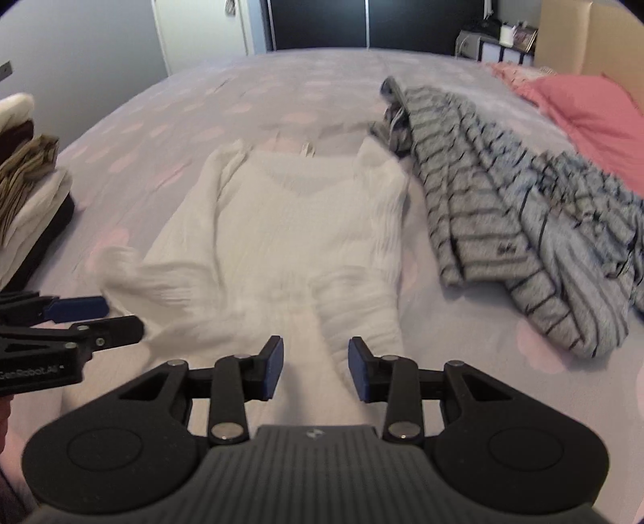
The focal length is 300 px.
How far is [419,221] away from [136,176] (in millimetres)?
456

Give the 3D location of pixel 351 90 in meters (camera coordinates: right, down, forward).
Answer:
(0.085, -0.450, 0.651)

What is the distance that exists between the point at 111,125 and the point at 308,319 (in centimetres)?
100.5

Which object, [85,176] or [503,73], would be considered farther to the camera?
[503,73]

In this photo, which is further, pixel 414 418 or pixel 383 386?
pixel 383 386

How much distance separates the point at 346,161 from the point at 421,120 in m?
0.121

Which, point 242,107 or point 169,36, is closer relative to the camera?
point 242,107

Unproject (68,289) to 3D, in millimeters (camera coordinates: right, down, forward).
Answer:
(-314, 21, 286)

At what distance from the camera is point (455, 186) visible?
270 millimetres

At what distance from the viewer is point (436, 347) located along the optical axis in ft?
0.728

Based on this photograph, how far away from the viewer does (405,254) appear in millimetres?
286

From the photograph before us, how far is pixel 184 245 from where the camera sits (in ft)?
0.933

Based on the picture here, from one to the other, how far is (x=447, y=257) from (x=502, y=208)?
0.256 feet

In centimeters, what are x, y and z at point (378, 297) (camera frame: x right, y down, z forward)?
(4.4, 1.8, 21.6)

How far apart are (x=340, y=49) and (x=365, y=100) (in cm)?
88.3

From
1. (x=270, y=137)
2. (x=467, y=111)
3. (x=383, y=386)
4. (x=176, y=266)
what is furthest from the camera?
(x=270, y=137)

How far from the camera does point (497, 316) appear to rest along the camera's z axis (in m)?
0.232

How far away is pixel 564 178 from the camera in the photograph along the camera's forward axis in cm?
29.7

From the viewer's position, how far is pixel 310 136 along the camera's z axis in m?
0.469

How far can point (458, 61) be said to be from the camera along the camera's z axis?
103.2cm

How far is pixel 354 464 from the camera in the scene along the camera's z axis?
4.8cm

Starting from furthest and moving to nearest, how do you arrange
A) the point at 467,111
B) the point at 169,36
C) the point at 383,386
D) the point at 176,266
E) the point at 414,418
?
the point at 169,36, the point at 467,111, the point at 176,266, the point at 383,386, the point at 414,418

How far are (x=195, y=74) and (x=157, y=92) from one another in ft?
0.735
